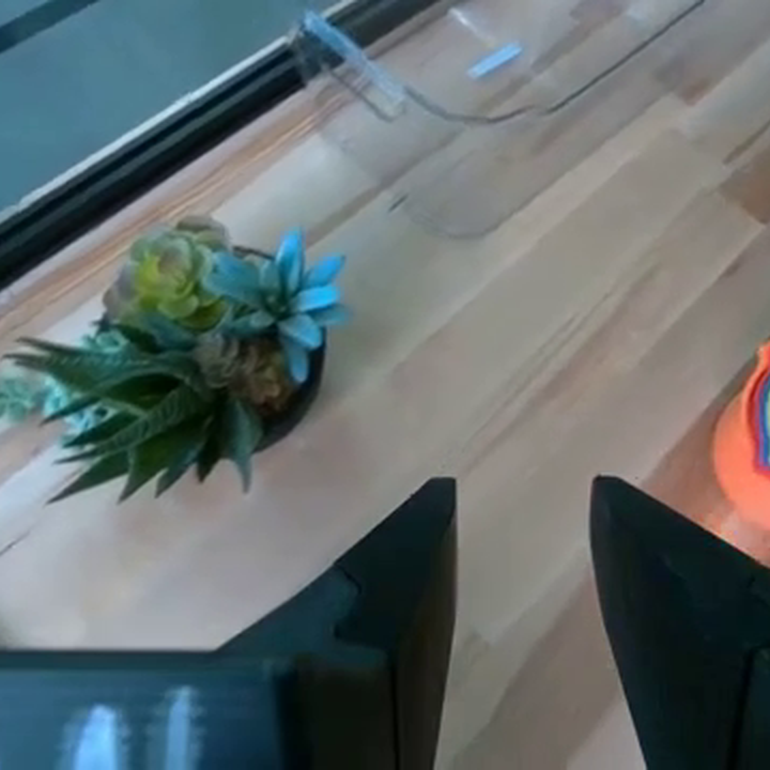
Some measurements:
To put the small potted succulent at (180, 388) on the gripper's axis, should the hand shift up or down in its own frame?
Down.
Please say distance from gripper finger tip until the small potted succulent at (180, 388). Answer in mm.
193 mm.
